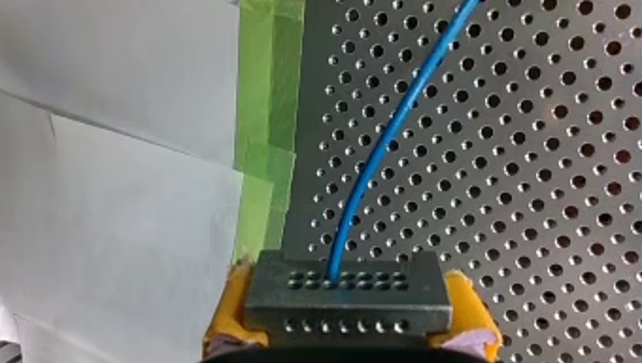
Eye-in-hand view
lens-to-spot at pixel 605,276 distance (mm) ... 355
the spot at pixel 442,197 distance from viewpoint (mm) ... 385
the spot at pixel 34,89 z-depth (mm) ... 524
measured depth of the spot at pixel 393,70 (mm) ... 379
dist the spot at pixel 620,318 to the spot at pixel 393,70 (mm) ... 217
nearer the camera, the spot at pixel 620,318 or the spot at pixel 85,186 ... spot at pixel 620,318
